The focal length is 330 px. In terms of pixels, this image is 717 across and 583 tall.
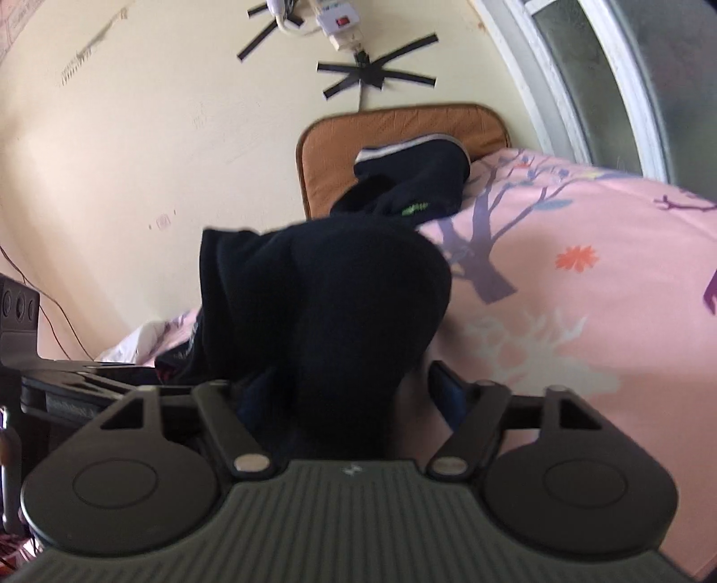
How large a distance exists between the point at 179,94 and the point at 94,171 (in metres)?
0.27

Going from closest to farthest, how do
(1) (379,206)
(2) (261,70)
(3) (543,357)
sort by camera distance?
(3) (543,357)
(1) (379,206)
(2) (261,70)

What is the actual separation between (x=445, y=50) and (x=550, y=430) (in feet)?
1.91

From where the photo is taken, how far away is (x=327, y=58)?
0.45 metres

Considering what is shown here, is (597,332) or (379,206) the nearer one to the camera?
(597,332)

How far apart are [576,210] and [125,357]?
71.0 cm

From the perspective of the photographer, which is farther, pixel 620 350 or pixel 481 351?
pixel 481 351

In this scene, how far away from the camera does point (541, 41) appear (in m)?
0.35

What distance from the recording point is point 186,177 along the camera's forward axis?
1.752 feet

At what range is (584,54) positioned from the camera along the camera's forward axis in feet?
0.93

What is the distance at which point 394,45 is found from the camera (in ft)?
1.43

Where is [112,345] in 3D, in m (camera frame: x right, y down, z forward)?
(-0.632, 0.157, 0.700)

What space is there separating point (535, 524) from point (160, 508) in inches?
2.37

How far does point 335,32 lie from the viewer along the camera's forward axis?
38.7 centimetres

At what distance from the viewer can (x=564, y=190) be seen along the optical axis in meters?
0.25

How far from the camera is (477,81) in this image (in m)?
0.46

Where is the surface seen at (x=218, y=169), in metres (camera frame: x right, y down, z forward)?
(-0.236, -0.208, 0.529)

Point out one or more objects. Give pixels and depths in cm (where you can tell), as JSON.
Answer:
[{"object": "sweater", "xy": [332, 305]}, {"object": "white garment", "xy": [135, 341], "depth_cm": 53.4}]
